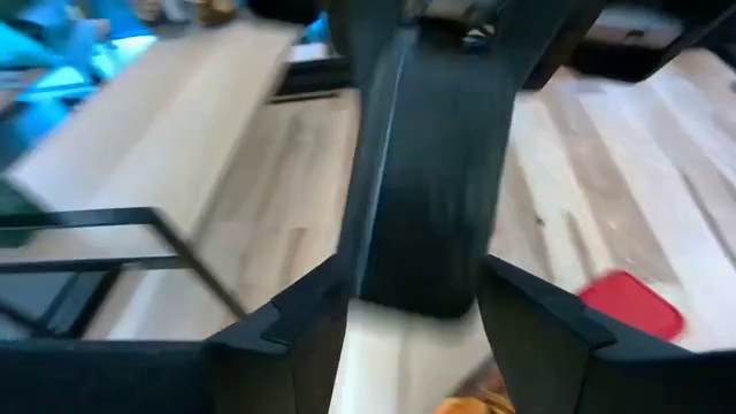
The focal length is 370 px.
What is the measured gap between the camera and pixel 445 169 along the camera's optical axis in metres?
0.099

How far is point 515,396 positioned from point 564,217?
1.045 feet

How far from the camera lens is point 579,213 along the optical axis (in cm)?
36.0

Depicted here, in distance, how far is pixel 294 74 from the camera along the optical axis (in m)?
0.609

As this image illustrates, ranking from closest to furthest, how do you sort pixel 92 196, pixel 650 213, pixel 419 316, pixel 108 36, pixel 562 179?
1. pixel 419 316
2. pixel 92 196
3. pixel 650 213
4. pixel 562 179
5. pixel 108 36

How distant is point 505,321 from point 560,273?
0.895 ft

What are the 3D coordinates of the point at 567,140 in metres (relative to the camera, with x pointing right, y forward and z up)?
(0.227, 0.428, 0.081)

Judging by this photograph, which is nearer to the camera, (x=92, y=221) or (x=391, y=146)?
(x=391, y=146)

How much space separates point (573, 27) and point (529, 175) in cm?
30.1

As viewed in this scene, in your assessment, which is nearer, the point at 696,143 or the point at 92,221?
the point at 92,221

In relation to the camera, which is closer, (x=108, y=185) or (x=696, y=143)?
(x=108, y=185)

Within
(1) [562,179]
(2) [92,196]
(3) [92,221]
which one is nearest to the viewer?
(3) [92,221]

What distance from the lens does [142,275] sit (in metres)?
0.397

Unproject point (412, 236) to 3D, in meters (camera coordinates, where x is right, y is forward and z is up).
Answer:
(0.011, 0.097, -0.007)

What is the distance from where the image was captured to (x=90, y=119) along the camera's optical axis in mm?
334

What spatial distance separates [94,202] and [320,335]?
0.828 feet

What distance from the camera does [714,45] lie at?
50.1cm

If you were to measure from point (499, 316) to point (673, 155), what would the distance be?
1.387 feet

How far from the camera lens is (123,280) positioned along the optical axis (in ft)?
1.301

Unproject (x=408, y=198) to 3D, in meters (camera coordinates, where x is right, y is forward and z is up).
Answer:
(0.010, 0.098, 0.003)

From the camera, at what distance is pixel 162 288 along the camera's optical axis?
38.1cm

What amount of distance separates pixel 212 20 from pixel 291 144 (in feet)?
0.560

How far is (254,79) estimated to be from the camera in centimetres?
32.9
